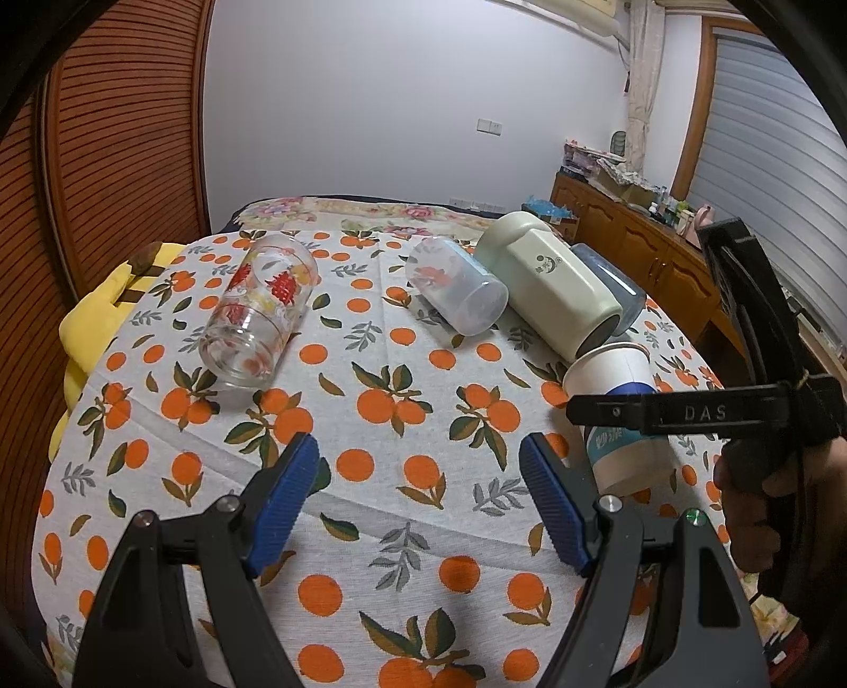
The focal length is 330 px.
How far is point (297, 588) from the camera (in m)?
0.113
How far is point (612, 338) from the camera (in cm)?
31.0
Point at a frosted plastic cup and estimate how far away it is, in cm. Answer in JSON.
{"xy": [451, 280], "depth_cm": 25.0}
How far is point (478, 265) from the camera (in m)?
0.252
